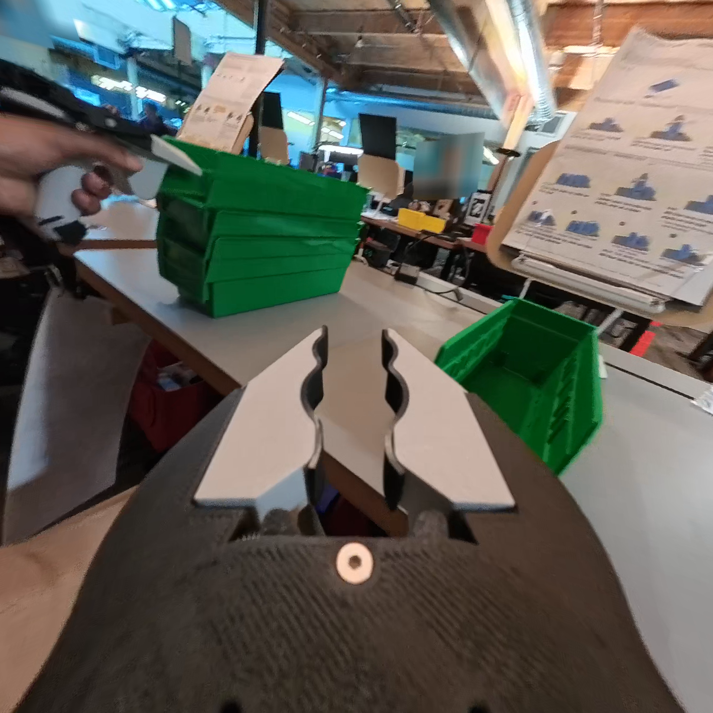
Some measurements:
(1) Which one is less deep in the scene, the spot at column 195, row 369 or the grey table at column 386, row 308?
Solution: the spot at column 195, row 369
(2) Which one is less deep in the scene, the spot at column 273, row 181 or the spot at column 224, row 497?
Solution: the spot at column 224, row 497
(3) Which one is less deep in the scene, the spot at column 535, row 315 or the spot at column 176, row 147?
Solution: the spot at column 176, row 147
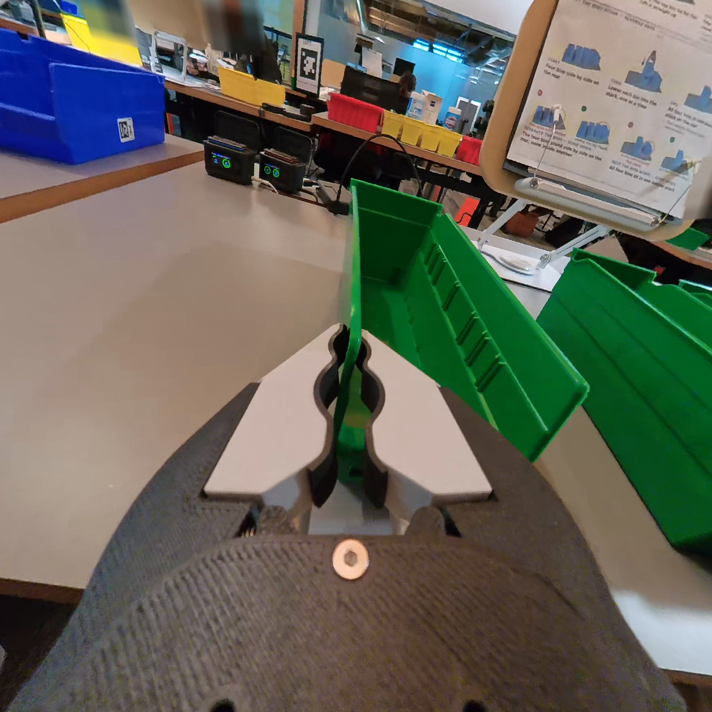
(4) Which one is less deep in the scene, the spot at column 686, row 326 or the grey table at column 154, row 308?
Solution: the grey table at column 154, row 308
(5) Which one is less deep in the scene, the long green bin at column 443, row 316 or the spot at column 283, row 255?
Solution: the long green bin at column 443, row 316
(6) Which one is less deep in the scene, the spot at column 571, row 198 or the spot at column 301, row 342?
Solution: the spot at column 301, row 342
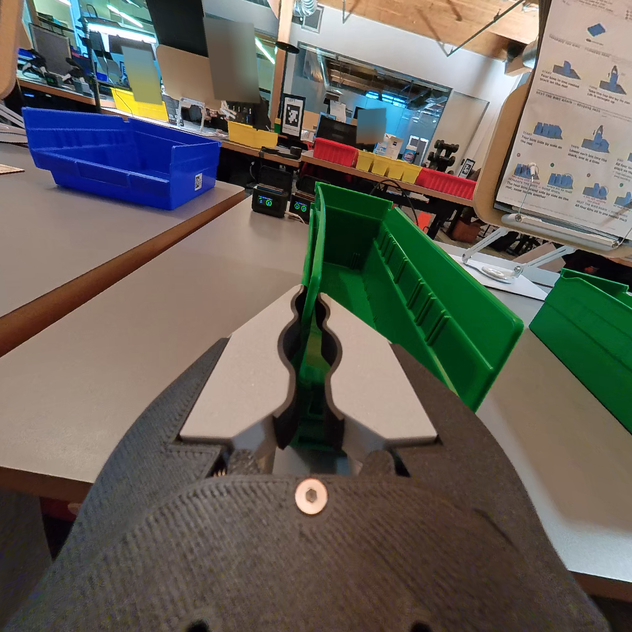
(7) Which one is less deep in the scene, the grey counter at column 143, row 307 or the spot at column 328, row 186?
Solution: the grey counter at column 143, row 307
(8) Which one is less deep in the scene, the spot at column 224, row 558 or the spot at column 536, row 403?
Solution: the spot at column 224, row 558
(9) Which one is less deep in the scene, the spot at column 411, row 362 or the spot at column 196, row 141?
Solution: the spot at column 411, row 362
